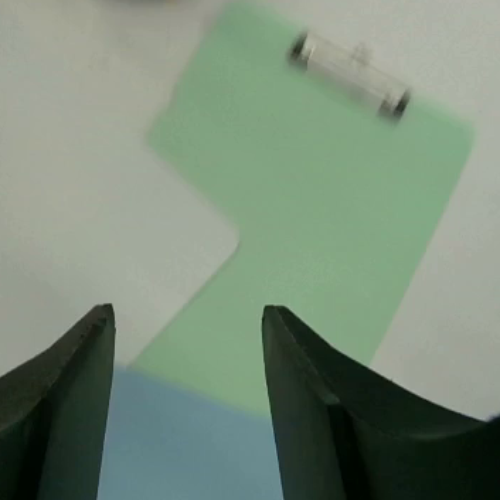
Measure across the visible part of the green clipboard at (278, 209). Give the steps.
Actual size ≈ 22.1 cm
Opposite edges: (189, 387), (340, 87)
Size in pixels = √((340 − 189)² + (387 − 87)²) = 336 px
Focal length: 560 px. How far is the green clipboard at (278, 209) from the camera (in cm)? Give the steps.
Depth = focal length × actual size / size in pixels = 560 × 22.1 / 336 = 36.8 cm
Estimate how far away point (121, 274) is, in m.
0.359
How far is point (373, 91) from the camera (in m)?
0.373
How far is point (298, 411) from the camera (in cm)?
9.8
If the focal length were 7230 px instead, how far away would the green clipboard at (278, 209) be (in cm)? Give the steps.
Depth = focal length × actual size / size in pixels = 7230 × 22.1 / 336 = 475.5 cm
